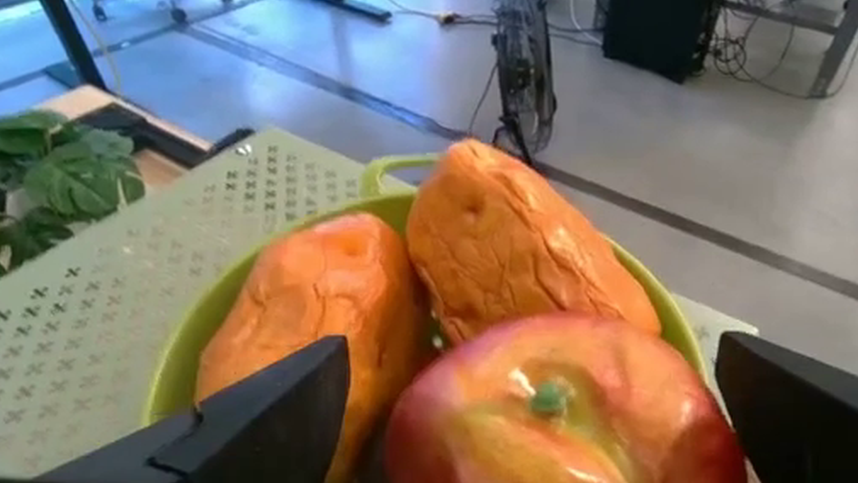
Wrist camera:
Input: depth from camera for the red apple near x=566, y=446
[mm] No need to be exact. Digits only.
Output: 83
